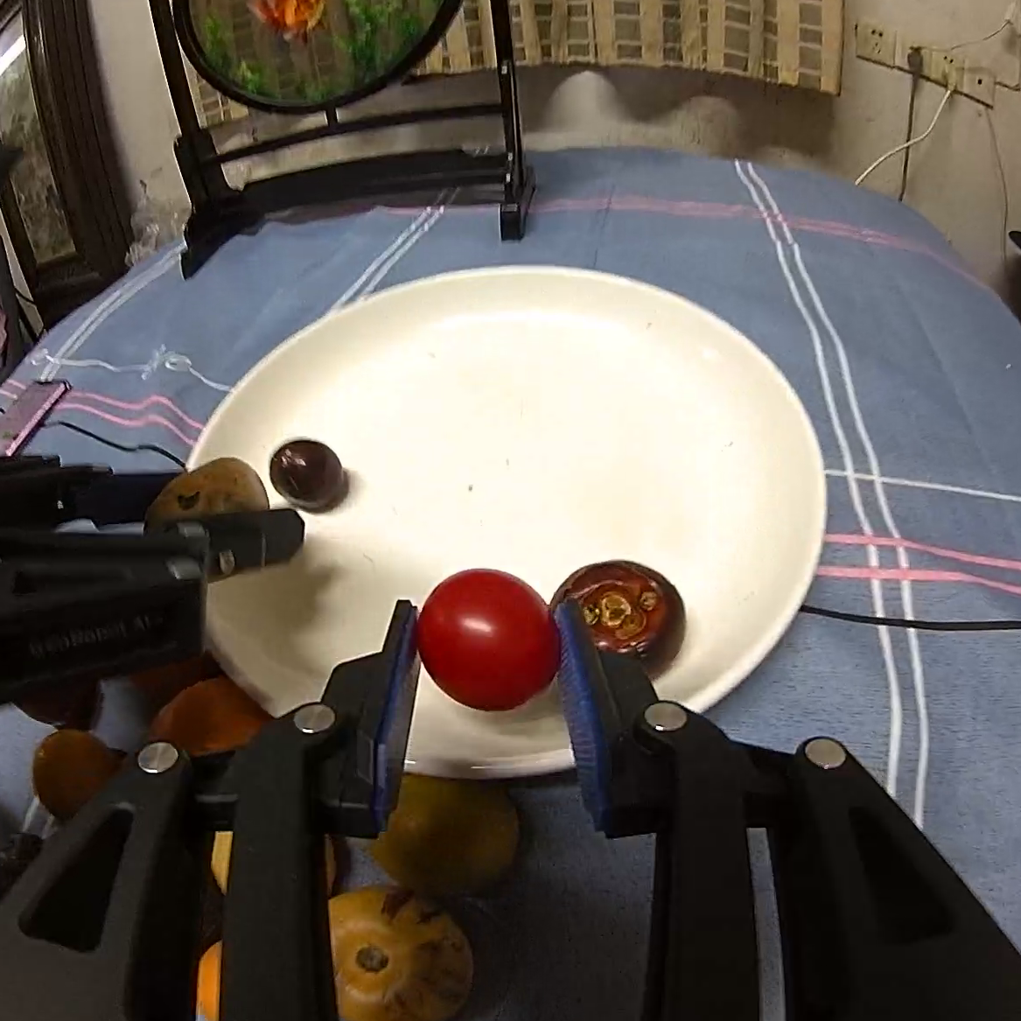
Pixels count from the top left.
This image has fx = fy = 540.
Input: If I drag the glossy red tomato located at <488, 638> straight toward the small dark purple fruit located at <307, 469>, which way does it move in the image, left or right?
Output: Left.
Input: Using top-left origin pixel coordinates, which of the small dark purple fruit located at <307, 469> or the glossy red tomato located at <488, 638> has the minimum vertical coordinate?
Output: The small dark purple fruit.
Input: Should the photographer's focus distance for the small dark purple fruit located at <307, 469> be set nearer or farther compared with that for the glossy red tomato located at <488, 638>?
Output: Farther.
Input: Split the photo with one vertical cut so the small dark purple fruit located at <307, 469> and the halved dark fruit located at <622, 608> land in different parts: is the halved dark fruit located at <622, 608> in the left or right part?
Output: Right.
